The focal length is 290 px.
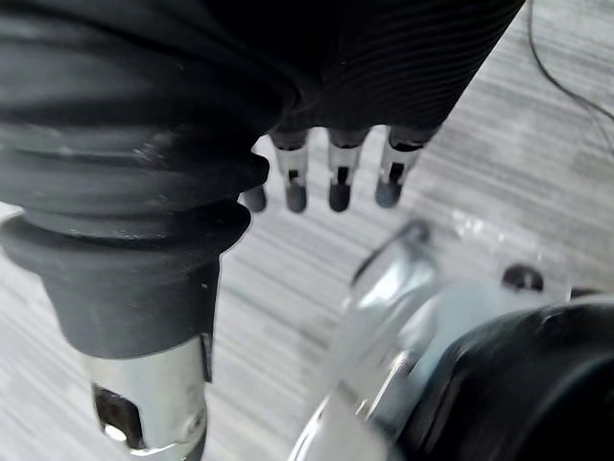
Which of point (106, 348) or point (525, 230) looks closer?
point (106, 348)

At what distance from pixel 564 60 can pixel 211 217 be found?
74.0 cm

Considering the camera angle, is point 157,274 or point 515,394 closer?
point 157,274

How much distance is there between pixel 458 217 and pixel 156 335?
579 millimetres

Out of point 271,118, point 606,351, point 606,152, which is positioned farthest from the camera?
point 606,152

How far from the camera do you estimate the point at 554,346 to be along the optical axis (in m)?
0.11

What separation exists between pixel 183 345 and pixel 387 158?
0.16 meters

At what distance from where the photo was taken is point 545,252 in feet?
1.69

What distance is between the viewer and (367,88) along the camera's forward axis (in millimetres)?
74

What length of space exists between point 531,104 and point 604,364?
609 millimetres

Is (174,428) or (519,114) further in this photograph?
(519,114)

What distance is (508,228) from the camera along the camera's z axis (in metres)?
0.52

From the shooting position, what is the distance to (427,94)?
0.276ft

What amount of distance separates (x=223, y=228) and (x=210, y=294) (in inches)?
0.72

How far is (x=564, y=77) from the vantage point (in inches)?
20.00

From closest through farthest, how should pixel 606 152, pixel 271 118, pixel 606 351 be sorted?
1. pixel 271 118
2. pixel 606 351
3. pixel 606 152

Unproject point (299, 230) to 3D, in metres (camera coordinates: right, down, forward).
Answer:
(0.000, -0.024, 0.602)

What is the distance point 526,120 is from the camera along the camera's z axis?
0.52 meters

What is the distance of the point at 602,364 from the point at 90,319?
0.479ft

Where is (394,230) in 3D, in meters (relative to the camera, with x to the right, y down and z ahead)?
(0.185, -0.024, 0.562)

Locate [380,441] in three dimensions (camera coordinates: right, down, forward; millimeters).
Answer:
(40, 99, 143)

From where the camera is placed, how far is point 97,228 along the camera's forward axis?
53 mm

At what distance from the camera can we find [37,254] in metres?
0.05
